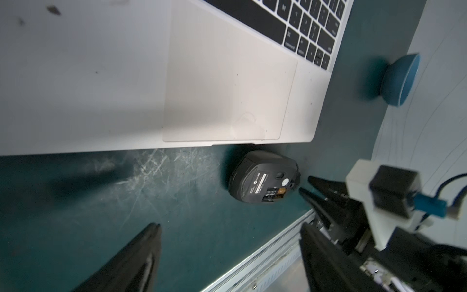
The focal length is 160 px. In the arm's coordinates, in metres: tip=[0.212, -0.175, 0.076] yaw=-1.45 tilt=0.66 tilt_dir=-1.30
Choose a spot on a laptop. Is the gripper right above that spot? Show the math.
Laptop: pixel (120, 74)
Where the gripper would land: (185, 179)
Error right in the picture ≈ -0.031 m
Error up in the picture ≈ 0.081 m
Picture right, in the arm's axes = (cos(yaw), sin(yaw)) = (cos(-1.45), sin(-1.45)) = (0.121, -0.993)
Picture up, in the arm's axes = (-sin(yaw), cos(yaw)) = (0.993, 0.121)
Move = error right × picture right + error up × picture up = -0.031 × (0.121, -0.993) + 0.081 × (0.993, 0.121) = (0.077, 0.041) m
Target = tip + move = (0.212, -0.175) + (0.077, 0.041) = (0.289, -0.134) m
Length of the move = √(0.077² + 0.041²) = 0.087 m
Lined up (within 0.02 m)? 0.087 ≥ 0.02, so no
